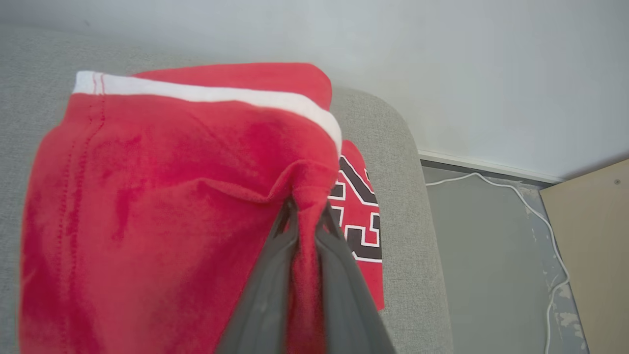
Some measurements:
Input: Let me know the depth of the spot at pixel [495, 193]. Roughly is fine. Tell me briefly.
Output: The estimated depth of the spot at pixel [495, 193] from the camera is 94 centimeters.
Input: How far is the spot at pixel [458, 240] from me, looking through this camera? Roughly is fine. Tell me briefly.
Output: The spot at pixel [458, 240] sits 81 centimeters from the camera.
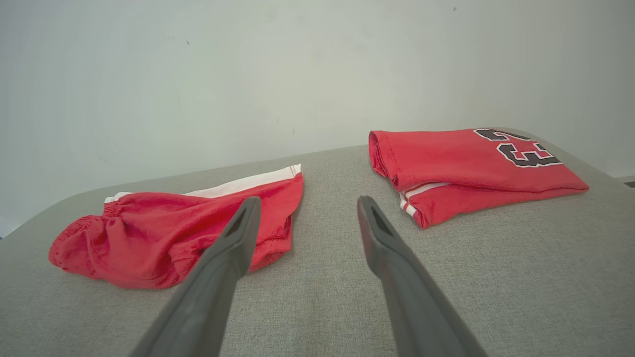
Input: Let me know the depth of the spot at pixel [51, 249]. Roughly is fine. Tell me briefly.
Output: The estimated depth of the spot at pixel [51, 249] from the camera is 26 centimeters.
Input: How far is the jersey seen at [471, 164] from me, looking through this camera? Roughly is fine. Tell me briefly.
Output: The jersey seen at [471, 164] sits 28 centimeters from the camera.
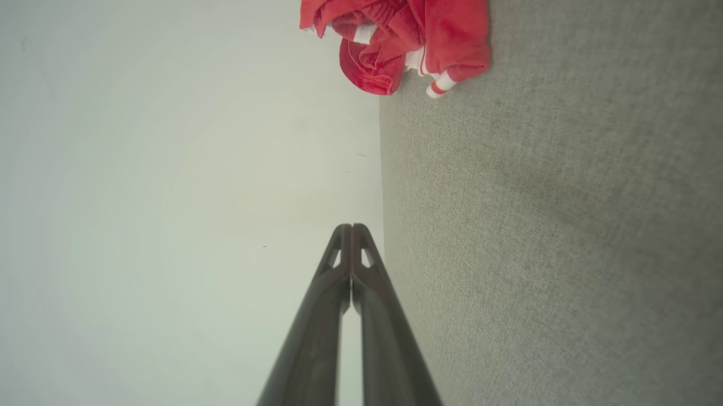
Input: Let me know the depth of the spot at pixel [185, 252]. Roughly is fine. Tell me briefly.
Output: The estimated depth of the spot at pixel [185, 252] from the camera is 59 centimeters.
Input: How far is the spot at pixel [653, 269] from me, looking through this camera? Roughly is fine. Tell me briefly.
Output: The spot at pixel [653, 269] sits 9 centimeters from the camera.
